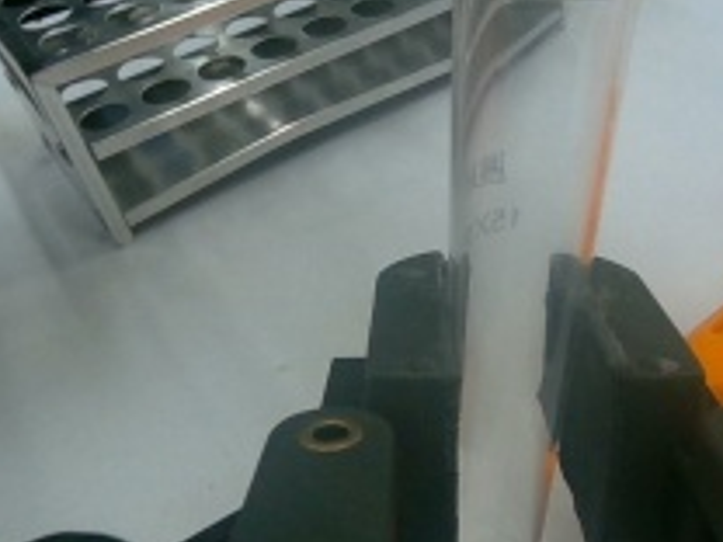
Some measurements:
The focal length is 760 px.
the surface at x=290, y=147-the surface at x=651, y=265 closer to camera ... The surface at x=651, y=265
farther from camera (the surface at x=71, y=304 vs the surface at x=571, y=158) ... The surface at x=71, y=304
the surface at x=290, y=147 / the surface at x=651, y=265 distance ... 16.3 centimeters
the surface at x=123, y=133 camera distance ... 28.1 centimeters
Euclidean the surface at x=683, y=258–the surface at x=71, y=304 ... 21.6 centimeters
